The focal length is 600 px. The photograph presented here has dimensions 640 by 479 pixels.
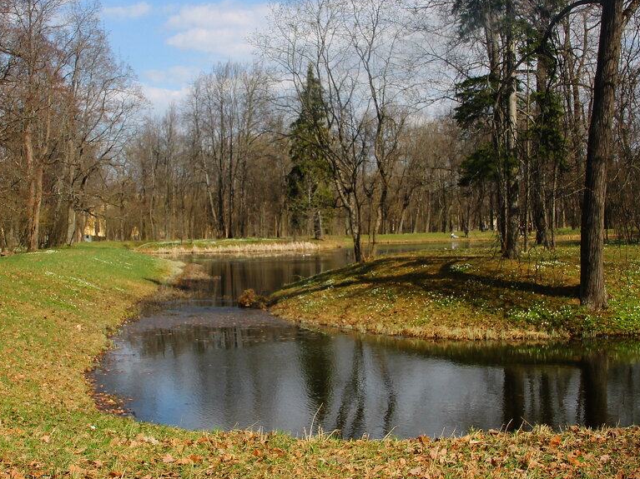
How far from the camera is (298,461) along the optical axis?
5.77 meters

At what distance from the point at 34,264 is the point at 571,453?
20.8 metres

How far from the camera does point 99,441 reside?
6.45 m

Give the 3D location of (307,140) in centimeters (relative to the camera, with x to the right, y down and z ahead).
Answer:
(-59, -450, 2701)

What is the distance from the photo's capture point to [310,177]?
192ft

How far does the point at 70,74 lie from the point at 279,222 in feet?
119

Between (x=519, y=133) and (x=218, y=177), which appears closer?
(x=519, y=133)

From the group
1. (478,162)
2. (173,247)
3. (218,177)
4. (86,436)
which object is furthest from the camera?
(218,177)

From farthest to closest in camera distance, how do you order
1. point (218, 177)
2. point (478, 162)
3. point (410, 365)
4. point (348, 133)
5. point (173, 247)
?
point (218, 177), point (173, 247), point (348, 133), point (478, 162), point (410, 365)

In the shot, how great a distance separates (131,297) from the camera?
24490 mm

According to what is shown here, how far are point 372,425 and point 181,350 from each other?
7614 millimetres

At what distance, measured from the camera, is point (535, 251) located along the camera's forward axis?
1991cm

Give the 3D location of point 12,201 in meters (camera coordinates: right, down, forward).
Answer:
(-14.46, -1.79, 27.29)

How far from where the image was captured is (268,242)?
57.8 m

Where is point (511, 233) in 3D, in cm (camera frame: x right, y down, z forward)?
(574, -20, 1864)

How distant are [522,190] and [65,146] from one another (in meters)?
39.0

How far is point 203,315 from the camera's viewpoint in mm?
21470

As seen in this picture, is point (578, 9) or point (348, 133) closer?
point (578, 9)

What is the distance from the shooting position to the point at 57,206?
40.3 m

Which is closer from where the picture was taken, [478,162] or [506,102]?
[506,102]

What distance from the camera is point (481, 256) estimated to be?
69.3 ft

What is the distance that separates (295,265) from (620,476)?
3609 centimetres

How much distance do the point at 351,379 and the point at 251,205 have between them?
64525 millimetres
